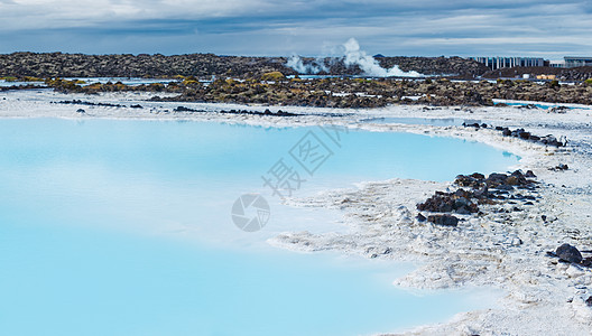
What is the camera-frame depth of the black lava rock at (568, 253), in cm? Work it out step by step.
Edges: (556, 248), (582, 259)
Physical size across the line of sight ≈ 30.4 cm
Size in pixels = sqrt((582 - 556)^2 + (259 - 248)^2) = 28 px
Focal length ≈ 590 px
Distance from the camera = focal length * physical size / size in pixels = 590 * 30.4 / 28 = 640.6 cm
